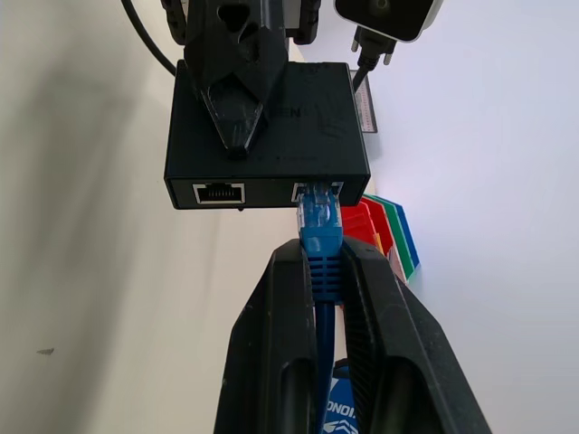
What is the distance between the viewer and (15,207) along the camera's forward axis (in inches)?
6.47

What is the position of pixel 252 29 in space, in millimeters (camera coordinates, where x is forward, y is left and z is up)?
(107, 10, 56)

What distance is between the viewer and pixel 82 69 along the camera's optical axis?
0.726ft

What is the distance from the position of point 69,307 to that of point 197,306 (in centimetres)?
9.2

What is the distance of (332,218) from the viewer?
3.73 inches

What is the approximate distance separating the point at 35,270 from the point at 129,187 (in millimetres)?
79

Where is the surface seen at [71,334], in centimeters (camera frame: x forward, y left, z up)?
(16.7, 10.1, -5.6)

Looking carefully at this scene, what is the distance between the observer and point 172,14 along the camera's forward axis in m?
0.16

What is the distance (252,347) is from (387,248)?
63.3cm

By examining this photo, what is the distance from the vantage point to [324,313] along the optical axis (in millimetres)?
86

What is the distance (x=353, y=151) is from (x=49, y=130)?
0.17 m

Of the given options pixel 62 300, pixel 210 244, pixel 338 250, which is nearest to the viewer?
pixel 338 250

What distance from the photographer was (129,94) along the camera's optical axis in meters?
0.25

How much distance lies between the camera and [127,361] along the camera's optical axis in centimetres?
18.7

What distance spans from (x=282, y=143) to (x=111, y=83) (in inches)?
7.58

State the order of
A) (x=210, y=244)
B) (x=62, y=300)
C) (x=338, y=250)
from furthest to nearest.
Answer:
1. (x=210, y=244)
2. (x=62, y=300)
3. (x=338, y=250)

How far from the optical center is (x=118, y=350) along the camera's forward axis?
0.606ft

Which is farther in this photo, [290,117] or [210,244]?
[210,244]

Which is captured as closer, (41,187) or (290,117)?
(290,117)

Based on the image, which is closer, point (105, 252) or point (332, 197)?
point (332, 197)

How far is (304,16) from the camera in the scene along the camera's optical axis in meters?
0.16

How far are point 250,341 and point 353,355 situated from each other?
21 mm

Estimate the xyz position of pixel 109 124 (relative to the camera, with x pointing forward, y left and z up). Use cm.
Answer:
(22.8, 11.3, 5.9)
